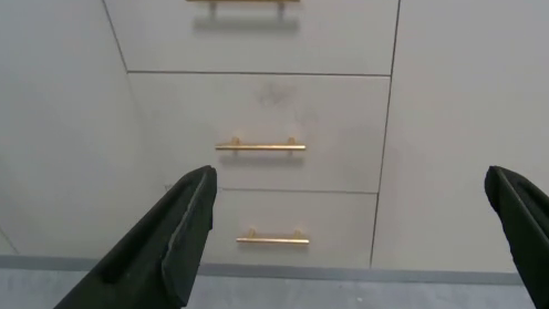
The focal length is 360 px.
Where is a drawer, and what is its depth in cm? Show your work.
Position in the image: (327, 33)
Opposite edges: (115, 29), (394, 29)
Size in the image = 394 − 115 = 279 px
Physical size ≈ 37.2 cm
Distance from the camera = focal length × physical size / size in the image = 360 × 37.2 / 279 = 48.0 cm
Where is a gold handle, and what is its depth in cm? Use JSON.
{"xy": [251, 238], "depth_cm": 69.9}
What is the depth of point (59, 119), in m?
0.574
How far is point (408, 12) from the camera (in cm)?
45.5
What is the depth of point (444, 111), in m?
0.536
